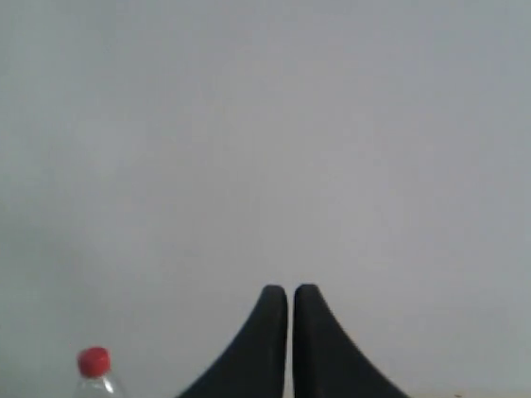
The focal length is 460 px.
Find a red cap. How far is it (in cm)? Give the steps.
Location: (93, 360)
Edge pixels: (94, 347), (94, 377)
Span in the image = 377 - 347 = 30 px
Actual span ≈ 3.2 cm
Depth = focal length × actual span / span in the image = 460 × 3.2 / 30 = 49.1 cm
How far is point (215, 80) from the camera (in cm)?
61.0
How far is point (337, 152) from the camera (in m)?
0.650
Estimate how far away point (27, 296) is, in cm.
68.3
